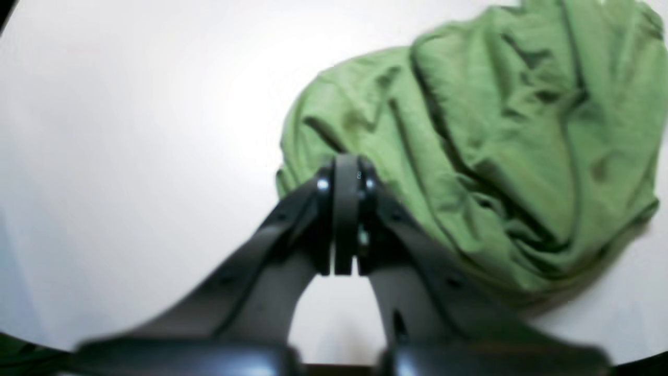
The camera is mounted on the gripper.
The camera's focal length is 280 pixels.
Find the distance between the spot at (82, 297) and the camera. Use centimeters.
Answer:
23 centimetres.
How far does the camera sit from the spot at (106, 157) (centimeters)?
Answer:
25 centimetres.
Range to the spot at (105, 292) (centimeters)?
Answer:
23 centimetres.
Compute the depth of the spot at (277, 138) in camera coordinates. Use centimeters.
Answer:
25 centimetres.
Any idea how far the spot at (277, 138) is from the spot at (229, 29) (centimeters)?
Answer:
13 centimetres.
